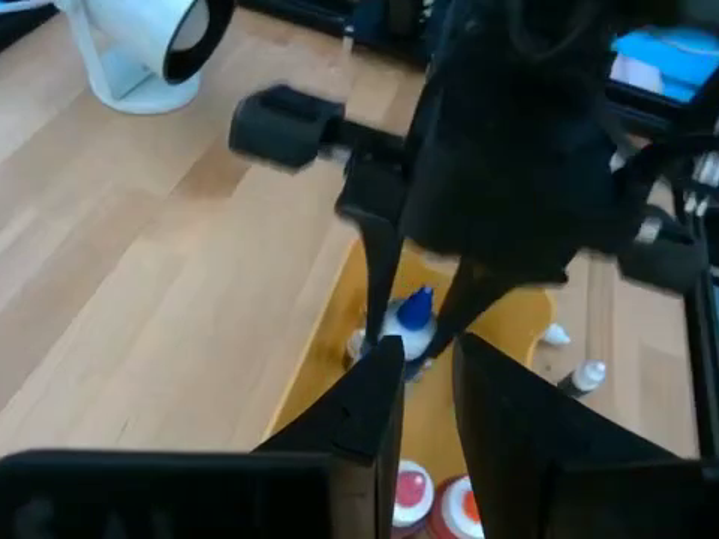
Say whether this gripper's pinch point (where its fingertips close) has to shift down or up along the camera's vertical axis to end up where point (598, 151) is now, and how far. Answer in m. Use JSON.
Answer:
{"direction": "up", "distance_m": 0.051}

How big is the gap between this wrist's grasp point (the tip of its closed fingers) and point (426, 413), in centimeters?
25.3

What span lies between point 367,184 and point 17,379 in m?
0.287

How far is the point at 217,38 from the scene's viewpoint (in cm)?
46.7

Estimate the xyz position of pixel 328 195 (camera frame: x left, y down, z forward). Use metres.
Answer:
(0.028, -0.069, 0.454)

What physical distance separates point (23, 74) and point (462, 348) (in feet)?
1.858

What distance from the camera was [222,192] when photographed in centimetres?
43.7

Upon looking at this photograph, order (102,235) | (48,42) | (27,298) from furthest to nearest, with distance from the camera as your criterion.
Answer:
1. (48,42)
2. (102,235)
3. (27,298)

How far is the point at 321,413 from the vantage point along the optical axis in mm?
68

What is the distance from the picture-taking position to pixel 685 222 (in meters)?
0.505

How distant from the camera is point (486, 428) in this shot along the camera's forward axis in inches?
2.76

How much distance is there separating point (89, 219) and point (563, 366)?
405 millimetres

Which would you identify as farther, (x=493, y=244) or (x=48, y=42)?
(x=48, y=42)

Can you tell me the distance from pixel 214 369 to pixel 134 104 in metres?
0.288

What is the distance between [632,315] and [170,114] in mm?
477

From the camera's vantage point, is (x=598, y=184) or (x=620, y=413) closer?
(x=598, y=184)

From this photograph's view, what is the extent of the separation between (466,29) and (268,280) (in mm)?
275

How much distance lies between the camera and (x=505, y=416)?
0.070m

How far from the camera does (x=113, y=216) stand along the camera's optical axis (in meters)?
0.405

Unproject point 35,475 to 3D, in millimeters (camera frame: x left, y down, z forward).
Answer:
(23, 15, 35)

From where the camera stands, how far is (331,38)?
602 mm

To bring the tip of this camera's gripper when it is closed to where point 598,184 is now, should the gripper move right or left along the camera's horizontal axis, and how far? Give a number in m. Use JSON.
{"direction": "right", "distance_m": 0.047}

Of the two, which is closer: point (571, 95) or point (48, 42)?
point (571, 95)

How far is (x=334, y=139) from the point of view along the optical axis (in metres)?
0.184

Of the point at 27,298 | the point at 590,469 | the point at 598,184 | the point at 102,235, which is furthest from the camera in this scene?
the point at 102,235

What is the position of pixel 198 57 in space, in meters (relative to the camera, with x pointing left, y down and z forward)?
(0.150, -0.198, 0.456)

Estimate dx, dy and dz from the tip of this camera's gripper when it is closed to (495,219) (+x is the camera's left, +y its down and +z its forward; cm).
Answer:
(-2.3, -3.3, 1.6)
